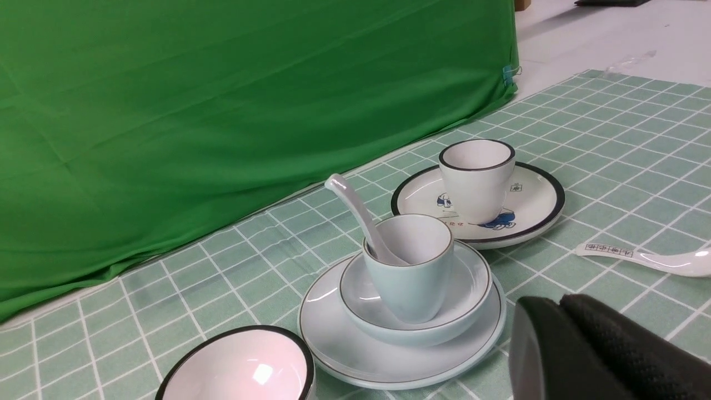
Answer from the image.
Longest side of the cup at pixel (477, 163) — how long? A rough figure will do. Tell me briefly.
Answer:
Looks like 4 inches.
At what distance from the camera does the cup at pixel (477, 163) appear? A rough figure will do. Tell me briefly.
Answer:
I'd estimate 21 inches.
